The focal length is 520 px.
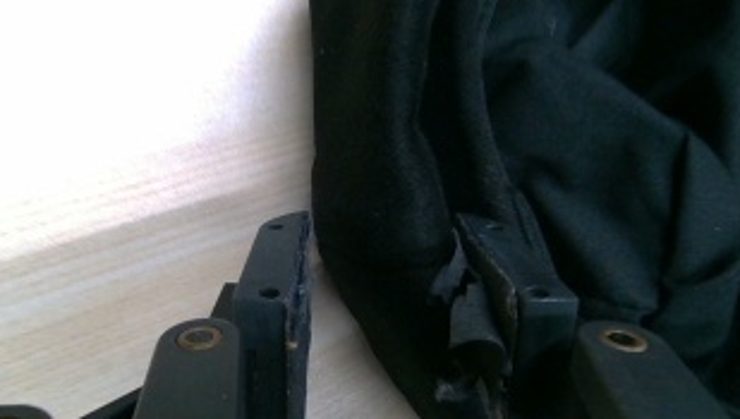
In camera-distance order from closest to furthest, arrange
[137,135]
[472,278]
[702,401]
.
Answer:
1. [702,401]
2. [472,278]
3. [137,135]

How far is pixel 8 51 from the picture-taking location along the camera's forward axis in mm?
108

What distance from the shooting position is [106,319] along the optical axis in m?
0.109

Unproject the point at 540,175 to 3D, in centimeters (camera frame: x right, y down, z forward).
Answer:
(4.5, -0.9, 14.3)

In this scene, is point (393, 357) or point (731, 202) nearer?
point (393, 357)

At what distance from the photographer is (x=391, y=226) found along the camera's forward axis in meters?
0.098

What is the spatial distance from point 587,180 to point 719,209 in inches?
1.42

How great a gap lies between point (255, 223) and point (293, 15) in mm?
59

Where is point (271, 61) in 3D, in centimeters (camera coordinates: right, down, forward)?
(-2.6, -3.9, 13.9)

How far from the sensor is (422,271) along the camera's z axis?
9.7 centimetres

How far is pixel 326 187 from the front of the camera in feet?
0.382

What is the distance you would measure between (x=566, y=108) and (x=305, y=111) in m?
0.069

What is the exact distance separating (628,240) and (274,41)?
0.110 metres

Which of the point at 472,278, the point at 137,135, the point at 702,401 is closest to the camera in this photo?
the point at 702,401

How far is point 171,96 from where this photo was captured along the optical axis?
124 millimetres

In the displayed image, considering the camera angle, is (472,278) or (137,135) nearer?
(472,278)

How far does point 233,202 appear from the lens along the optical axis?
0.419ft

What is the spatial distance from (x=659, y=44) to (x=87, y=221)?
18.1cm

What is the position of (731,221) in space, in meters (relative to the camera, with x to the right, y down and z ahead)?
(0.098, 0.003, 0.147)

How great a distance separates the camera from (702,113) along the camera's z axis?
0.560 ft

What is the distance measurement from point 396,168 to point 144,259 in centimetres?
6.2

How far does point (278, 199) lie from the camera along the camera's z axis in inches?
5.23

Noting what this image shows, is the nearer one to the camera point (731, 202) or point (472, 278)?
point (472, 278)
